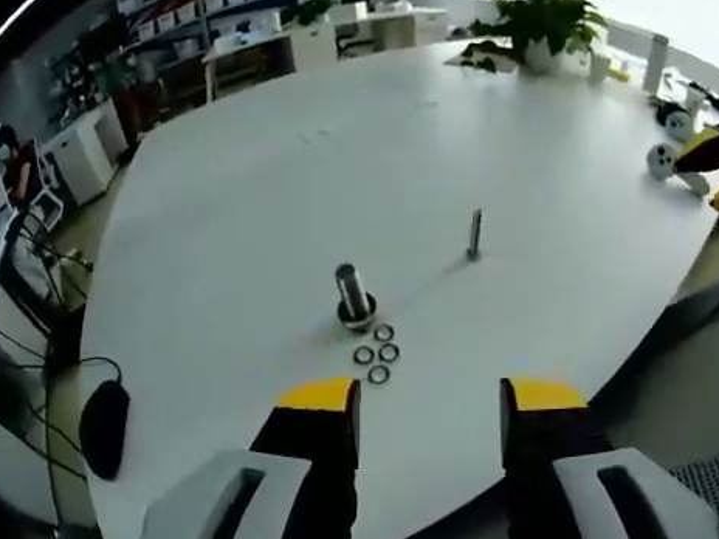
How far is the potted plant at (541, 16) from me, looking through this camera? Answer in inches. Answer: It's 22.8 in away.
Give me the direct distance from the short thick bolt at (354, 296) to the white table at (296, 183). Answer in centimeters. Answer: Somewhere around 27.4 cm.
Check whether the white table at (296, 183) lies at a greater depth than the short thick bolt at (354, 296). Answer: yep
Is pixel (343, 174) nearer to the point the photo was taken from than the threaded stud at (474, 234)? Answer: nope
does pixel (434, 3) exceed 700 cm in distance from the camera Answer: nope
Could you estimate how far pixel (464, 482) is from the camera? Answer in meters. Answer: Roughly 0.192 m.
